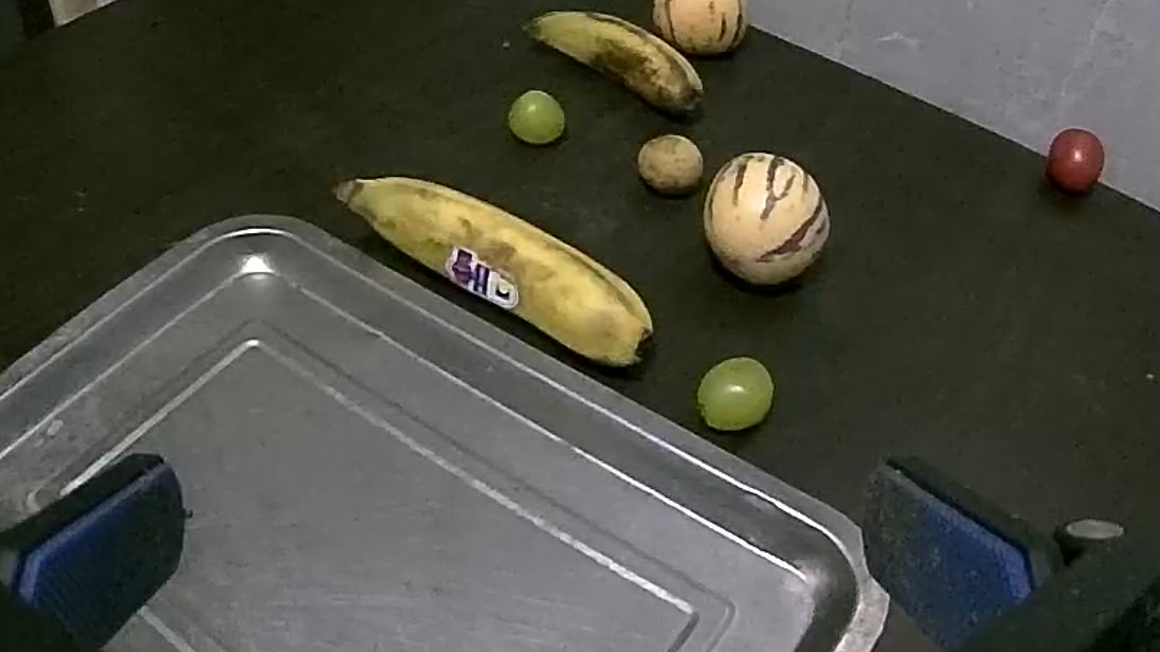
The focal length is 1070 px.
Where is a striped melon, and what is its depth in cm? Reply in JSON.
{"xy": [766, 215], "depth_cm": 41.6}
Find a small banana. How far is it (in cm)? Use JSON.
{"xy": [615, 56], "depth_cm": 55.0}
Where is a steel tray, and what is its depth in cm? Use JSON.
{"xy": [53, 435], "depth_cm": 37.3}
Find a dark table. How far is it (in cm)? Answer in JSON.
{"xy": [946, 334], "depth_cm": 42.8}
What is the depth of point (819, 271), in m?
0.46
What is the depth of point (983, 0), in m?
0.52
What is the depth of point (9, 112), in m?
0.53
